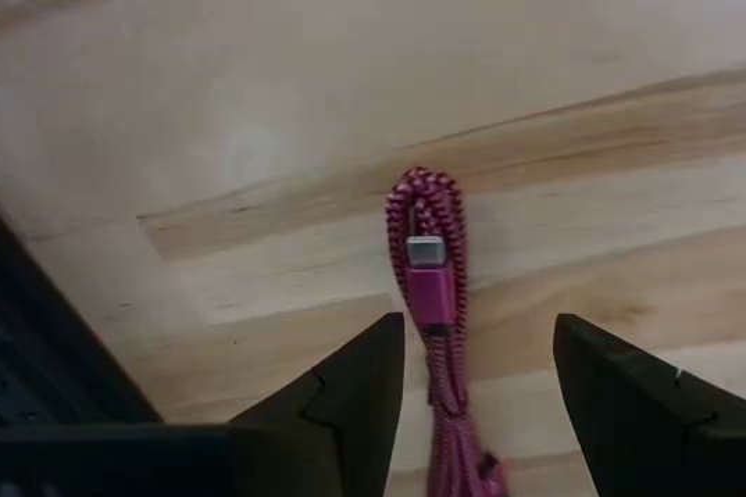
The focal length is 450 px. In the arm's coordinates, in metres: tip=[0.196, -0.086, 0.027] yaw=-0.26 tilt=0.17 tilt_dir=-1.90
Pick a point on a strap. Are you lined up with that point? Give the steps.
Strap: pixel (435, 278)
Spot straight below the gripper: (471, 228)
Gap right in the picture: about -0.013 m
Gap up in the picture: about -0.006 m
Picture right, in the arm's axes = (cos(yaw), sin(yaw)) = (cos(-0.26), sin(-0.26)) = (0.966, -0.257)
Picture up, in the arm's axes = (-sin(yaw), cos(yaw)) = (0.257, 0.966)
Move = gap right * picture right + gap up * picture up = -0.013 * (0.966, -0.257) + (-0.006) * (0.257, 0.966) = (-0.014, -0.002) m
Target = tip + move = (0.196, -0.086) + (-0.014, -0.002) = (0.182, -0.088) m
Length of the move = sqrt((-0.014)^2 + (-0.002)^2) = 0.014 m
Lined up (within 0.02 m)? 0.014 < 0.02, so yes
